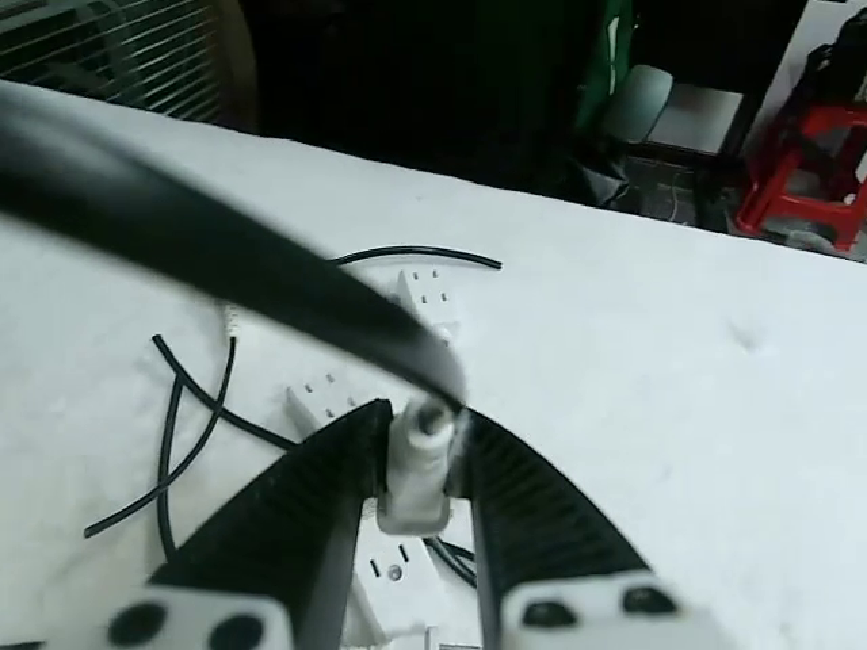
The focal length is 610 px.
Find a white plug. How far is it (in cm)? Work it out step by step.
Pixel: (416, 469)
Edge pixels: (388, 465), (448, 469)
Size in the image = √((448 - 388)² + (469 - 465)²) = 60 px
Physical size ≈ 1.2 cm
Depth = focal length × physical size / size in the image = 610 × 1.2 / 60 = 12.2 cm
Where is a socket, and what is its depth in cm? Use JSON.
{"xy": [393, 570], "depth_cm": 23.4}
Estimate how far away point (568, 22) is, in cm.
62.9
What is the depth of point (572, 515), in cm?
9.7
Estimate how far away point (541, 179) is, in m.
0.760
